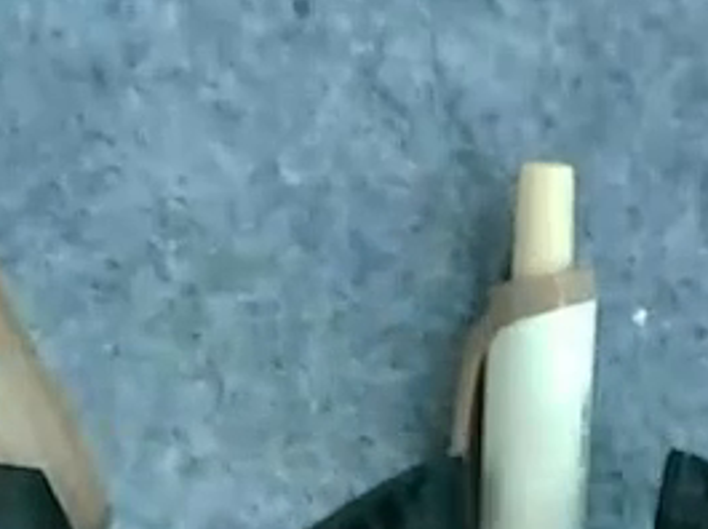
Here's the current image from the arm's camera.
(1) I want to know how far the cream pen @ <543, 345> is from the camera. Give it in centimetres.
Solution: About 11.4 centimetres
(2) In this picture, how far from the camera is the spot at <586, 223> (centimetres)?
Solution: About 12.0 centimetres
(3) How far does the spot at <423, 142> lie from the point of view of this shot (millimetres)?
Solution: About 122 millimetres
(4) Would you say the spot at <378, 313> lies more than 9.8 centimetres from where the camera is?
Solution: Yep
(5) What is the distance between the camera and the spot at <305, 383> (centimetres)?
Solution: About 12.8 centimetres
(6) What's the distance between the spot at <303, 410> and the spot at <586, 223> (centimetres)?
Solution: About 3.6 centimetres
